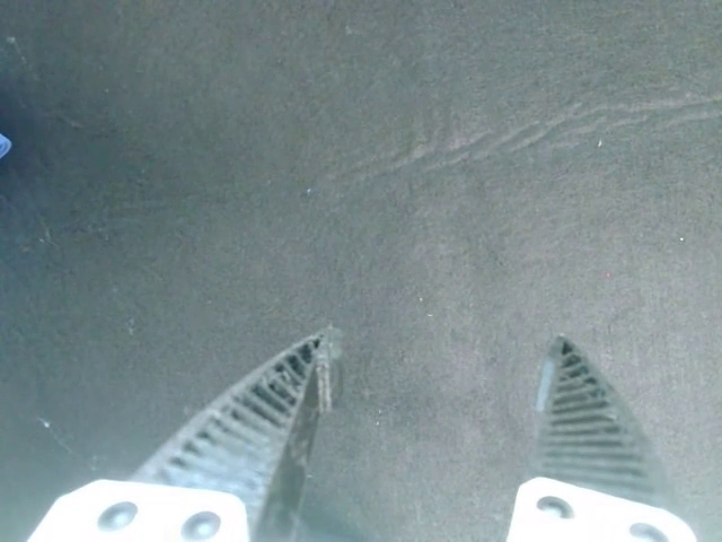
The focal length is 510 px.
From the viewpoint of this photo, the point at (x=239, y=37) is 24.8 centimetres away.
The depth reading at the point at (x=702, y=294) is 25.9 centimetres.
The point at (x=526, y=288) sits 25.9 centimetres from the camera.
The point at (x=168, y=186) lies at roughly 25.6 centimetres from the camera.
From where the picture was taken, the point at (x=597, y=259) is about 25.8 centimetres away.
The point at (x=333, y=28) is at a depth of 24.7 centimetres.
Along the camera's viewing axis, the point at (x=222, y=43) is 24.8 centimetres out.
